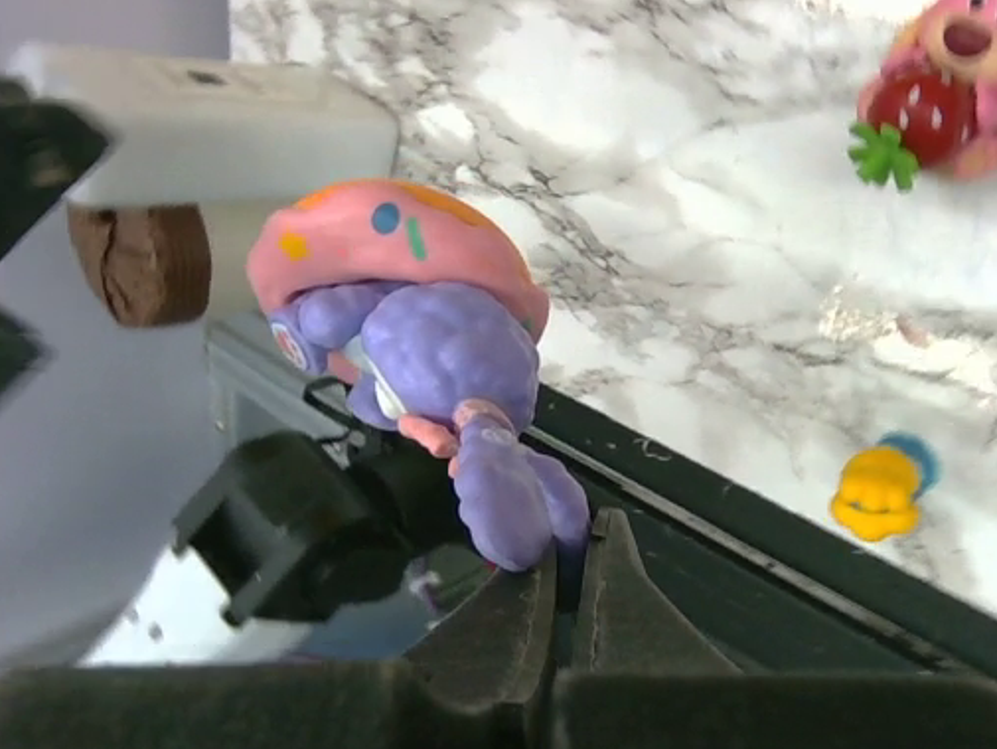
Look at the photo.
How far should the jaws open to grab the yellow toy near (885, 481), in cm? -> 2.6 cm.
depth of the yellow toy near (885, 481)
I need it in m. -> 0.259 m.
